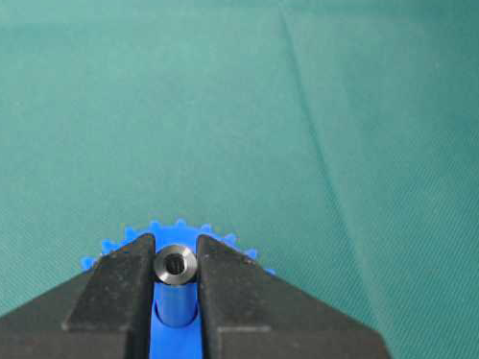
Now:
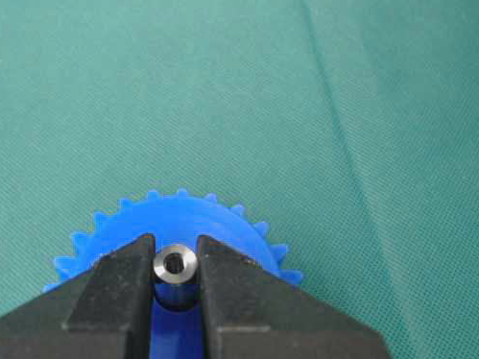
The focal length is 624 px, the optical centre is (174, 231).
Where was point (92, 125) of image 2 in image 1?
[100, 162]
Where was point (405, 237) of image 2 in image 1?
[382, 264]
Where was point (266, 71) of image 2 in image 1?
[257, 114]
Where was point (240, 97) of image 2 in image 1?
[233, 137]
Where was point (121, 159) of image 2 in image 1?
[126, 193]
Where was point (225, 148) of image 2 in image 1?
[219, 183]
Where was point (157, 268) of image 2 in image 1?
moved
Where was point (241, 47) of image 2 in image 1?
[235, 92]
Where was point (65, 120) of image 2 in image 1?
[76, 157]
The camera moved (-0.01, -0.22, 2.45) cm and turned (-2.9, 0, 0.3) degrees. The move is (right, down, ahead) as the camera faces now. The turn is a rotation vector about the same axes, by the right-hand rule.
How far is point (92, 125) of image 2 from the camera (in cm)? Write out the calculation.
Match in image 1: (100, 162)
Lens distortion: small
Corrected for the turn = (100, 162) rotated by (2.9, 0, -0.3) degrees = (99, 130)
Parallax in x = 99 - 92 = 7 px, too small to triangulate
Depth by eye: about 24.5 cm
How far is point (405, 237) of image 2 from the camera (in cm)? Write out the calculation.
Match in image 1: (382, 264)
Lens distortion: small
Corrected for the turn = (382, 264) rotated by (2.9, 0, -0.3) degrees = (382, 231)
Parallax in x = 382 - 405 = -23 px
Pixels from centre = 382 - 174 = 208 px
Depth = (focal length * move right - pixels from centre * move ahead) / parallax = (624 * (-0.01) - 208 * 2.45) / (-23) = (-6.24 - 509.6) / (-23) = -515.84 / (-23) = 22.4 cm
